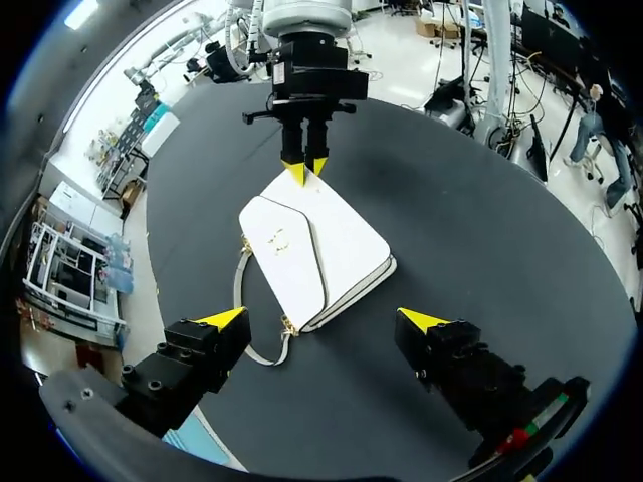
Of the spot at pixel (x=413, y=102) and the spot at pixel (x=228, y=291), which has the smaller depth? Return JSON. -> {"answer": "spot at pixel (x=228, y=291)"}
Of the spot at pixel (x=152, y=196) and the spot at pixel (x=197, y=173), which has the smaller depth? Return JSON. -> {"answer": "spot at pixel (x=197, y=173)"}
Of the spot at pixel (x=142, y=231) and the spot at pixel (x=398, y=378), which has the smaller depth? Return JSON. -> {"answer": "spot at pixel (x=398, y=378)"}
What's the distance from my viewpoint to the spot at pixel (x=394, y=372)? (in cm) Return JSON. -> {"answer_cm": 19.8}
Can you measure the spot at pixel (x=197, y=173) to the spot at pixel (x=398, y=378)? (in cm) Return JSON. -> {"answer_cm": 66.8}
